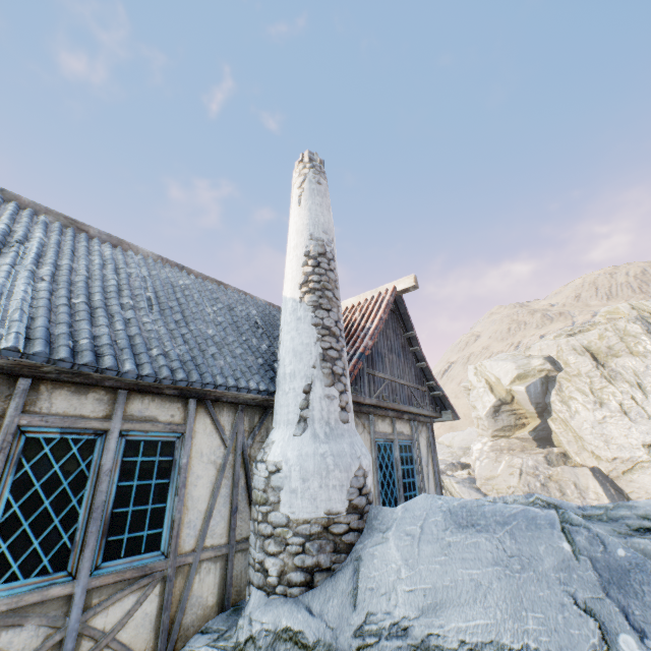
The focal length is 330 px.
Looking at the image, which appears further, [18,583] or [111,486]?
[111,486]

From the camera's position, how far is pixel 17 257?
3982mm

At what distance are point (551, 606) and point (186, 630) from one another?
371 centimetres

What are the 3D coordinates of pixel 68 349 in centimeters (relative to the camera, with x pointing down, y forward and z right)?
(23, 310, -245)

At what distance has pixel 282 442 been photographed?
4.34 m

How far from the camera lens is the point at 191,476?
4105 millimetres

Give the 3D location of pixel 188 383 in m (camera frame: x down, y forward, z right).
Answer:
(0.71, 3.94, -1.66)

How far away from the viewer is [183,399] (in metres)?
4.29

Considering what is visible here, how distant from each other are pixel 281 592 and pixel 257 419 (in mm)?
2198

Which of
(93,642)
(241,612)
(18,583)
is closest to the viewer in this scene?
(18,583)

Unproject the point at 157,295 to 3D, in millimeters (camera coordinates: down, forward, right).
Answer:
(-502, 5445, -2816)

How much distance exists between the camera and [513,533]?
3.41 metres

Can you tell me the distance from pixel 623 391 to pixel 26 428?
35.4m

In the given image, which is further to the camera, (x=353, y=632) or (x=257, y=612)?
(x=257, y=612)

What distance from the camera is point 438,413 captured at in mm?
8477

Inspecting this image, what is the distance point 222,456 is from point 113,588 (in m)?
1.64

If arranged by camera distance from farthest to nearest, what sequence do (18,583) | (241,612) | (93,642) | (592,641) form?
(241,612)
(93,642)
(18,583)
(592,641)

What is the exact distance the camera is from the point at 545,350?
109 ft

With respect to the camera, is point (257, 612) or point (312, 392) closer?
point (257, 612)

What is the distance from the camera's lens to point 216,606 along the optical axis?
392 cm

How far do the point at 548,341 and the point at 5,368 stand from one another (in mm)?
39744

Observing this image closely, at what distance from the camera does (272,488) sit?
4.00 m

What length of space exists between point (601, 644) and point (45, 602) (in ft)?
15.1
